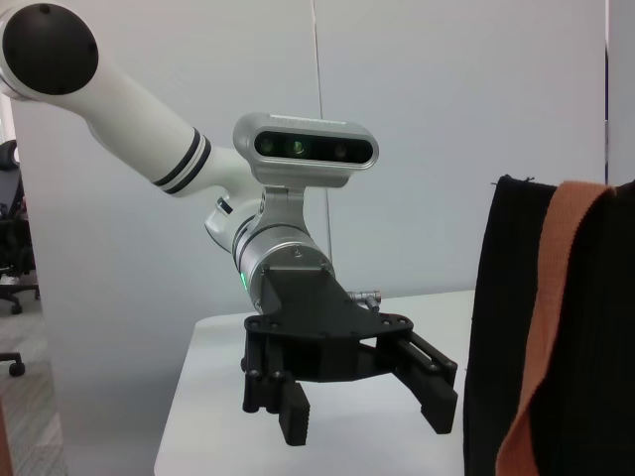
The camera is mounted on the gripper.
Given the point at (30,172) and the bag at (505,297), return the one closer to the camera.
The bag at (505,297).
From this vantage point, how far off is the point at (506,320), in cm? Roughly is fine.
Approx. 30 centimeters.
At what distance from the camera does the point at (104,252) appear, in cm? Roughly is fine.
Approx. 82 centimeters.
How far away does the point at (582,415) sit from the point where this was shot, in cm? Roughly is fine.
Approx. 26 centimeters.
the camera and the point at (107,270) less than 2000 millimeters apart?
Yes.
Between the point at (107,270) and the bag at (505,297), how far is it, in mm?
Approx. 649 millimeters.
